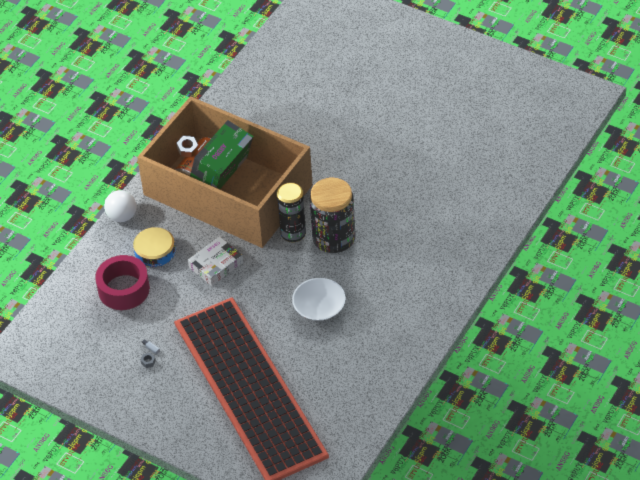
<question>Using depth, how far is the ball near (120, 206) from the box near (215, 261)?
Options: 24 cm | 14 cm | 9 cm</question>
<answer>24 cm</answer>
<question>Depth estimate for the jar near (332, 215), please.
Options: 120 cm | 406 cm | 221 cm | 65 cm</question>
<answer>406 cm</answer>
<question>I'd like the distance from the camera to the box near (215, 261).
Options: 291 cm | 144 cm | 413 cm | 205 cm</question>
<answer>413 cm</answer>
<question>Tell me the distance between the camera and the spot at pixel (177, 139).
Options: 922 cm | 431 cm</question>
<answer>431 cm</answer>
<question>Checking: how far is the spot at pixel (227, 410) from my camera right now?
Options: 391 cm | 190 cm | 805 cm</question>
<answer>391 cm</answer>
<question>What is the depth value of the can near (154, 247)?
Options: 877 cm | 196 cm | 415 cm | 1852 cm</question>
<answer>415 cm</answer>
